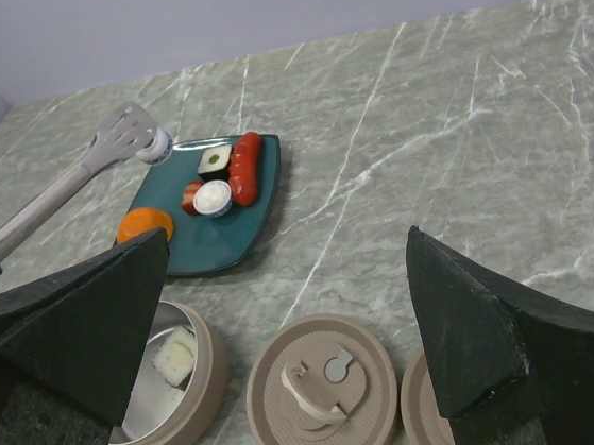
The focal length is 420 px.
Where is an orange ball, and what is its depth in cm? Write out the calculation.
Pixel: (138, 221)
Edges: (119, 225), (172, 223)
Size in pixels = sqrt((172 - 119)^2 + (225 - 223)^2) = 53 px
True size: about 5.6 cm
Distance = focal length * true size / size in pixels = 420 * 5.6 / 53 = 44.4 cm
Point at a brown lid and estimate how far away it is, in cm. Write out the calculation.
Pixel: (323, 383)
Edges: (250, 379), (394, 379)
Size in pixels = 394 - 250 = 144 px
True size: about 11.2 cm
Distance = focal length * true size / size in pixels = 420 * 11.2 / 144 = 32.7 cm
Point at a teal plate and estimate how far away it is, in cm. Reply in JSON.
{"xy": [207, 245], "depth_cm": 43.3}
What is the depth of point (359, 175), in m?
0.44
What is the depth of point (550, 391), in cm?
6.1
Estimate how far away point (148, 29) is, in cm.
66.7
